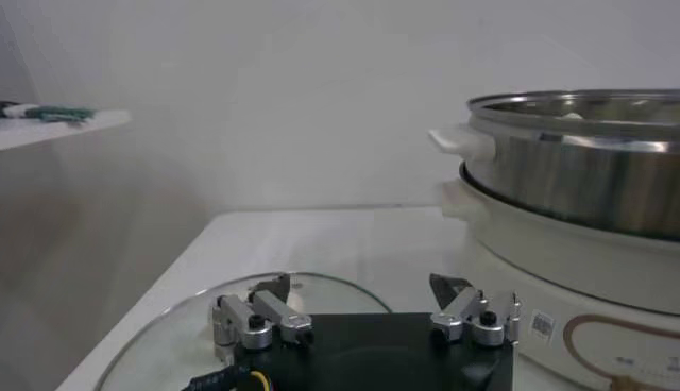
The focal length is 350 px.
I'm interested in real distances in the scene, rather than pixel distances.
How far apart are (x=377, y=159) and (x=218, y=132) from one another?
0.300 meters

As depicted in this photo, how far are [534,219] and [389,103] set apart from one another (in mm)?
405

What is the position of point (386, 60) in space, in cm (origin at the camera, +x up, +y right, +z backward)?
(23.6, 7.3, -59.3)

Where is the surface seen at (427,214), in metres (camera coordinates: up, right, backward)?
(-0.028, 0.155, -0.642)

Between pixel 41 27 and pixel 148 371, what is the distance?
62.1 cm

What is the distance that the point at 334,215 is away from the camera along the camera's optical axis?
0.652 m

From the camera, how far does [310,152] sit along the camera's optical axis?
653mm

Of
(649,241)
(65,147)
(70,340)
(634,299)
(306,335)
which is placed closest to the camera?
(306,335)

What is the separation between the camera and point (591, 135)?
0.226 metres

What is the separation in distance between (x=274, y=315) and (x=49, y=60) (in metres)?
0.717

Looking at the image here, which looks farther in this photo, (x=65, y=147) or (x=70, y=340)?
(x=70, y=340)

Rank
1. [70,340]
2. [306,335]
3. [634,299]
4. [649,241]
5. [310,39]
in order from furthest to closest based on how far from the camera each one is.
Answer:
1. [70,340]
2. [310,39]
3. [634,299]
4. [649,241]
5. [306,335]

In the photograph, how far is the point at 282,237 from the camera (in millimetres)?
573

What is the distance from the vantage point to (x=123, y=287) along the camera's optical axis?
767mm

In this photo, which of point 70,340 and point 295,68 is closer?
point 295,68

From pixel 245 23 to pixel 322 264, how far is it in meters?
0.415

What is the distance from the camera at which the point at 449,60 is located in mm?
590

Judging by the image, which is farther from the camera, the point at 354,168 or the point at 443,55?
the point at 354,168

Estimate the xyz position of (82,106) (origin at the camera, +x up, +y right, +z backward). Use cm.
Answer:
(16.9, -47.9, -63.4)

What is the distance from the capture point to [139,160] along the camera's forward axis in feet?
2.185

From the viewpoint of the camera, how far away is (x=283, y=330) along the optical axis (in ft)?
0.513

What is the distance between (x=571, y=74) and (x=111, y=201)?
2.928 feet

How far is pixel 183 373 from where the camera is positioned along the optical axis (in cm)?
31.8
